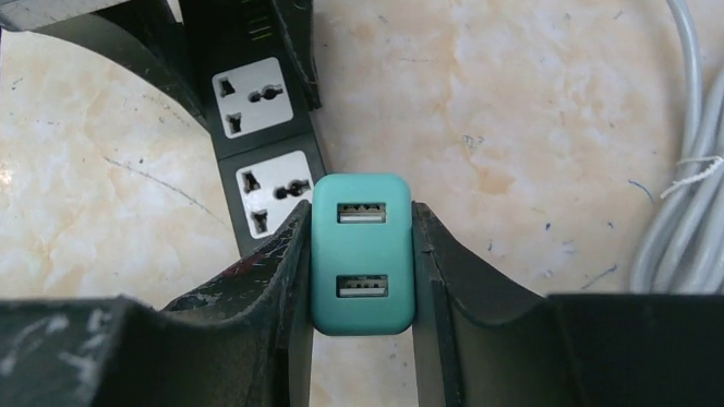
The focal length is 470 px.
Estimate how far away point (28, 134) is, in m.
0.260
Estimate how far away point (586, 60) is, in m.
0.273
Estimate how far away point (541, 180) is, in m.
0.263
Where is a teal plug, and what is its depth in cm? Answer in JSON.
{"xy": [360, 207], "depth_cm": 11.8}
